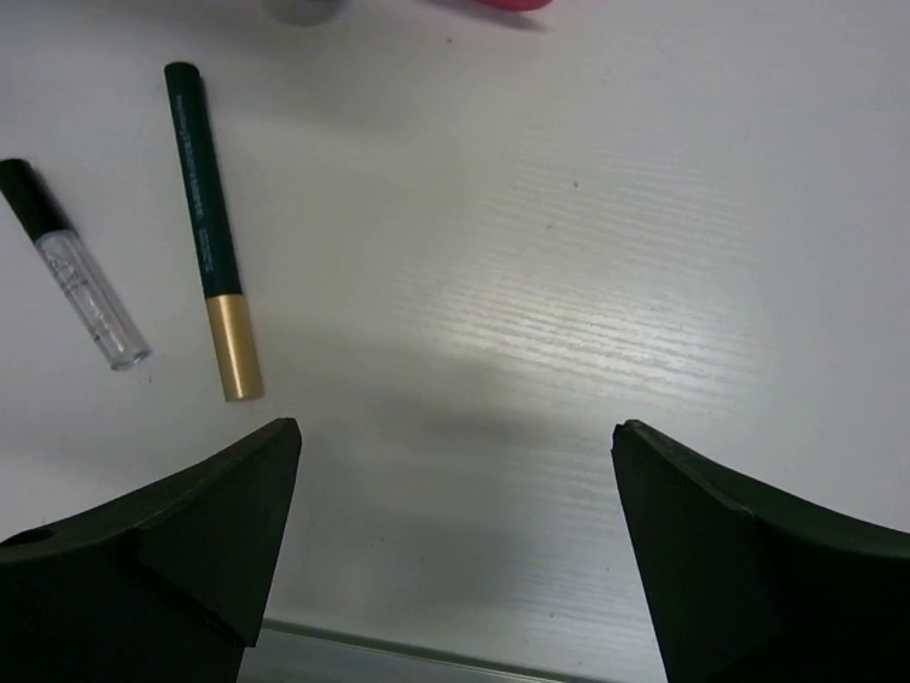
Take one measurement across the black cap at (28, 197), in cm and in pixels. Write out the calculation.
Physical size ≈ 1.4 cm
Endpoints: (13, 208), (46, 187)
Size in pixels = √((46 − 13)² + (208 − 187)²) = 39 px
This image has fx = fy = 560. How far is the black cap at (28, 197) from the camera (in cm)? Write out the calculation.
Distance = focal length × physical size / size in pixels = 560 × 1.4 / 39 = 20.1 cm
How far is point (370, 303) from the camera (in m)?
0.217
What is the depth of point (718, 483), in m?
0.098
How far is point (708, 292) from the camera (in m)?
0.217
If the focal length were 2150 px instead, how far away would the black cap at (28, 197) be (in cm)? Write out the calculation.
Distance = focal length × physical size / size in pixels = 2150 × 1.4 / 39 = 77.2 cm
